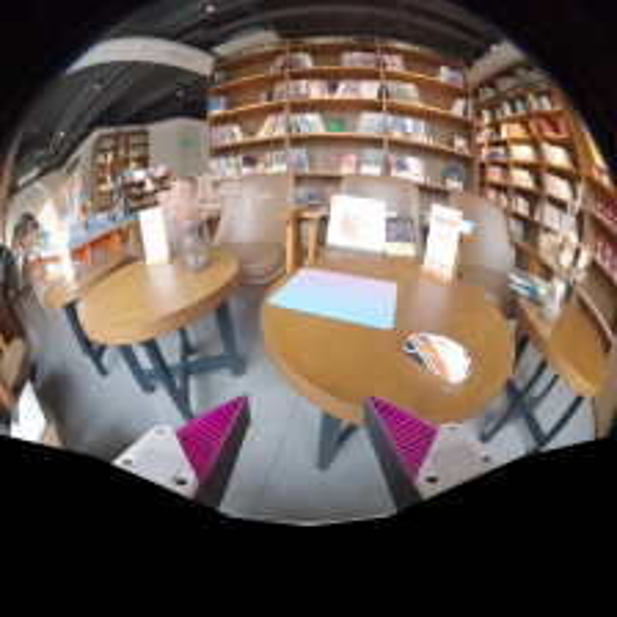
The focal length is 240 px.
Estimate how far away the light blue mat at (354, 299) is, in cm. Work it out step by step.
Physical size ~ 26.8 cm
Endpoints: (281, 287), (395, 307)
Apparent size = sqrt((395 - 281)**2 + (307 - 287)**2) = 116 px
Depth = focal length * physical size / apparent size = 240 * 26.8 / 116 = 55.4 cm
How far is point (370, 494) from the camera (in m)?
0.558
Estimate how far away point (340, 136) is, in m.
1.701
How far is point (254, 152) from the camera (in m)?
2.074
